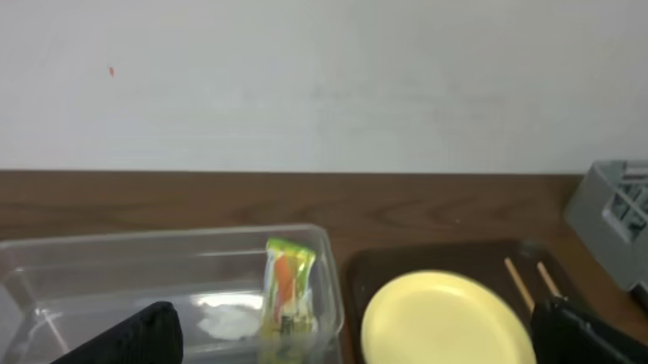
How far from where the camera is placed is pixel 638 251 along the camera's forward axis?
497mm

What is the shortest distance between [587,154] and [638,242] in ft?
0.818

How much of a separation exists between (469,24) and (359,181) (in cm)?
28.7

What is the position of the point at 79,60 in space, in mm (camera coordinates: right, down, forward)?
(-316, -158, 555)

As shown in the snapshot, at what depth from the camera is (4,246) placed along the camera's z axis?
0.400 m

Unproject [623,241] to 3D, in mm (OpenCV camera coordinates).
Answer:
(400, 79, 521)

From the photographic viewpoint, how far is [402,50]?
0.570 meters

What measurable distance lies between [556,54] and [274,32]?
1.353 ft

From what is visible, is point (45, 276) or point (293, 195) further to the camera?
point (293, 195)

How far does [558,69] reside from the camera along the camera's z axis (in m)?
0.599

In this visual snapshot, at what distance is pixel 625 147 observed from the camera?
0.696 metres

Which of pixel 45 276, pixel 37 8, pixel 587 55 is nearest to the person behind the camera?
pixel 45 276

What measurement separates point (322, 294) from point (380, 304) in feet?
0.285

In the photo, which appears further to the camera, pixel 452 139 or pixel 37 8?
pixel 452 139

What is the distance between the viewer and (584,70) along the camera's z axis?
603 millimetres

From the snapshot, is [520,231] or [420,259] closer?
[420,259]

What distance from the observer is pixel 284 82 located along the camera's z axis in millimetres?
588

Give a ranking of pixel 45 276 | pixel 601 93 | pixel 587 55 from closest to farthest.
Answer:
pixel 45 276 < pixel 587 55 < pixel 601 93

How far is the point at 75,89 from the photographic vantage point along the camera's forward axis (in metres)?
0.579

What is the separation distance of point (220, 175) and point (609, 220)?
57.7cm

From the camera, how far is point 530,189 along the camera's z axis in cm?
68.7

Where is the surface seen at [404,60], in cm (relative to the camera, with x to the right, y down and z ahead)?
(11.5, -17.3, 57.9)

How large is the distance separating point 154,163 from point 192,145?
70mm
